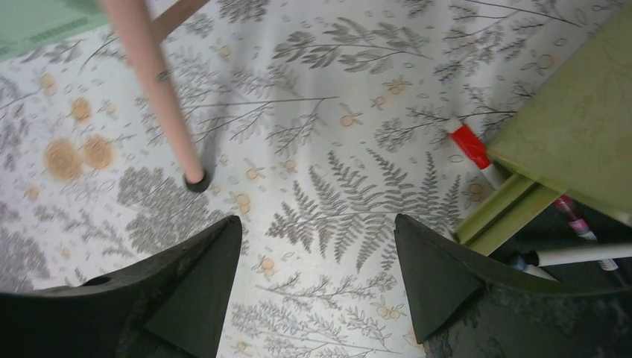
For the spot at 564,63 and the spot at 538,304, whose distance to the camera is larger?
the spot at 564,63

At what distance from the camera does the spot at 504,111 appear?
9 inches

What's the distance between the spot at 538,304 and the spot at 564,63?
9 inches

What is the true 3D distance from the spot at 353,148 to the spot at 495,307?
7 inches

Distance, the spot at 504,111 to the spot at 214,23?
9 inches

